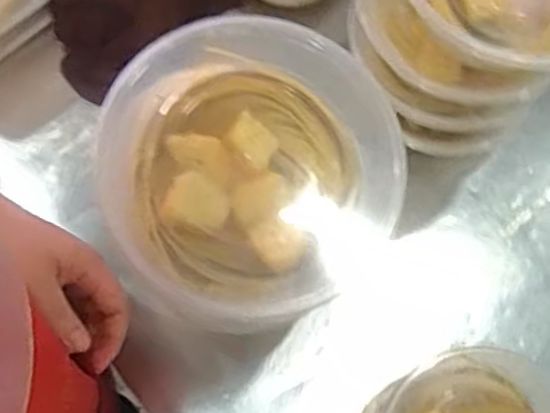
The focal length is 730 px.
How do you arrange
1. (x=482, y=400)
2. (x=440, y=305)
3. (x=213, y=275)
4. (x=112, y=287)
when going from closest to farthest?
(x=213, y=275)
(x=112, y=287)
(x=482, y=400)
(x=440, y=305)

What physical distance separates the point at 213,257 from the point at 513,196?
39.7cm

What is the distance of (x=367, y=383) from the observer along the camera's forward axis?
27.24 inches

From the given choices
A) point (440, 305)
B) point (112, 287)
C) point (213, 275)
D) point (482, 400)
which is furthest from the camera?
point (440, 305)

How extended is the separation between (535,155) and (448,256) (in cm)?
13.5

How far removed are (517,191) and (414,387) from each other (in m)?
0.227

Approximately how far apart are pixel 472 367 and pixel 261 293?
266mm

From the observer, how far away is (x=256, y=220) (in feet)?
1.387

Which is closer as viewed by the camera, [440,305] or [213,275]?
[213,275]

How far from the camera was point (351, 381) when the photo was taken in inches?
27.50

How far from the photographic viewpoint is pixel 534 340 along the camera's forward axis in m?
0.675

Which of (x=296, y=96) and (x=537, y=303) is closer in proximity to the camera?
(x=296, y=96)

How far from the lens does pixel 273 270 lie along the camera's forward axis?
16.50 inches

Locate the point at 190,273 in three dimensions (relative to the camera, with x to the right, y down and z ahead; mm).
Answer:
(-48, 38, 418)

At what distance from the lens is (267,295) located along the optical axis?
417 millimetres

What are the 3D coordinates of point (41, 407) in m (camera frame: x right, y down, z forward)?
(-0.145, 0.125, 0.454)

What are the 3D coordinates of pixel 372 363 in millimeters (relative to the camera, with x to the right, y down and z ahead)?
(93, 149, 697)

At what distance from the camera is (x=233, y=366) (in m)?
0.666

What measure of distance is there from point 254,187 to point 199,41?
9.1 cm

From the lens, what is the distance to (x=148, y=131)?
0.416 m

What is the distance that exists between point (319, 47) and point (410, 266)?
337mm

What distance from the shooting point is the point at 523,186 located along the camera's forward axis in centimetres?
71.2
